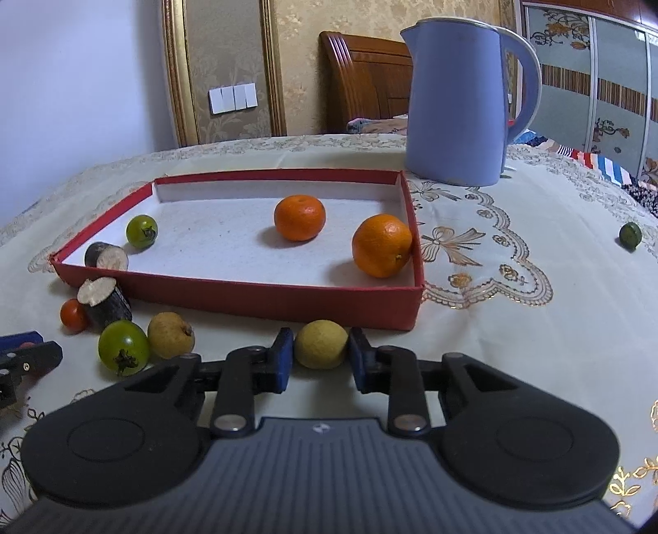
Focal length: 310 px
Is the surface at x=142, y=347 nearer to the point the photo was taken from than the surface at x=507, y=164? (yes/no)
yes
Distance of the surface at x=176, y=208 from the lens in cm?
34.8 centimeters
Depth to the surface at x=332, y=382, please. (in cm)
14.4 centimeters
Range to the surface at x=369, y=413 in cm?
13.4 centimeters
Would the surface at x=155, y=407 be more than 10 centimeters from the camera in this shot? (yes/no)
no
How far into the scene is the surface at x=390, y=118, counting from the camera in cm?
127.4 centimeters
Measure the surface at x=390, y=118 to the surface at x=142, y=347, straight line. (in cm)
139.2 centimeters
